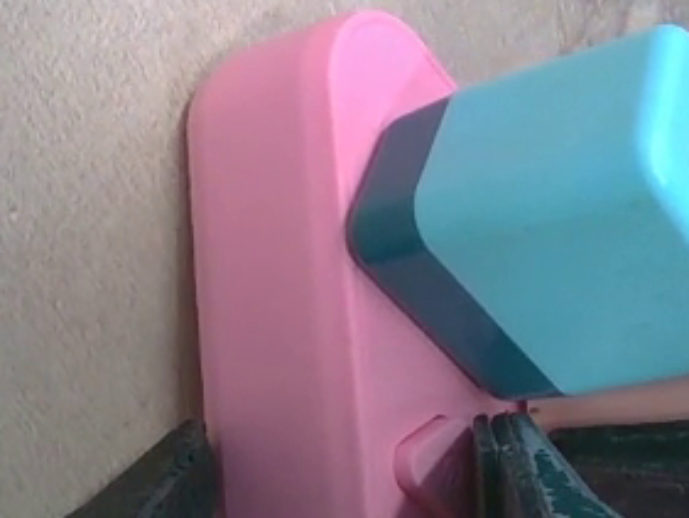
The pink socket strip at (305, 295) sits 5.5 in from the camera.
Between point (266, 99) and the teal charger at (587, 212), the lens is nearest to the teal charger at (587, 212).
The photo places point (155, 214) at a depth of 6.3 in.
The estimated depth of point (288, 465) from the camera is 5.5 in.
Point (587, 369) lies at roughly 5.4 in from the camera.
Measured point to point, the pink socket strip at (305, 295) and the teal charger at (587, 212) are 1.6 in apart.
